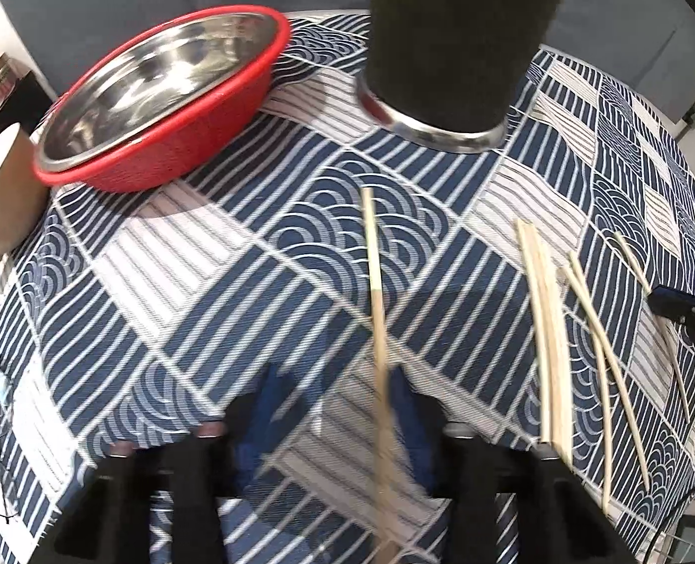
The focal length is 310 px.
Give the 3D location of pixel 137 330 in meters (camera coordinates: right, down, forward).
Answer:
(-0.107, 0.023, 0.128)

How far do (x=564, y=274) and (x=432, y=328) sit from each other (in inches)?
3.77

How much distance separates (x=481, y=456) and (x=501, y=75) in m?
0.168

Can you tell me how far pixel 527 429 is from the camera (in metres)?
0.121

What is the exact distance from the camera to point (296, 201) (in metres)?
0.155

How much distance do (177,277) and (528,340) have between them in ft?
0.598

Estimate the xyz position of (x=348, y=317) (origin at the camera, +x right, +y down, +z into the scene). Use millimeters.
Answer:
(1, 16, 137)

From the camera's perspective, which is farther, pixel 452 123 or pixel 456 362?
pixel 452 123

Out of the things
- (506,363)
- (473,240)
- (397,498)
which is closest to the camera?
(397,498)

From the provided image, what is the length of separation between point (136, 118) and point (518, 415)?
0.994 feet

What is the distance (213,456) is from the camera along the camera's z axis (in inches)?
2.57

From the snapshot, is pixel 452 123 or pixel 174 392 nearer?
pixel 174 392

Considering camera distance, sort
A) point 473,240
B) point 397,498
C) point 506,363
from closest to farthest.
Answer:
point 397,498 → point 506,363 → point 473,240

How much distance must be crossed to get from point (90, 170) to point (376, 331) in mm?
150

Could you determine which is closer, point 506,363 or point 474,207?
point 506,363

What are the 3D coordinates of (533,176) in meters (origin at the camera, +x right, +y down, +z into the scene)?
(0.128, -0.073, 0.174)

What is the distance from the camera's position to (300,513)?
0.345ft

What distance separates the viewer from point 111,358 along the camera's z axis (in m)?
0.122

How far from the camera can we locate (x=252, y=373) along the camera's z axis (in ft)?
0.413

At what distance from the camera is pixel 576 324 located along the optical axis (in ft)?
0.461

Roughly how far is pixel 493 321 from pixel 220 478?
0.439 ft

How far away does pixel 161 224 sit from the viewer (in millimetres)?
149

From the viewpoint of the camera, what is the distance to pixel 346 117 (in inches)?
7.07
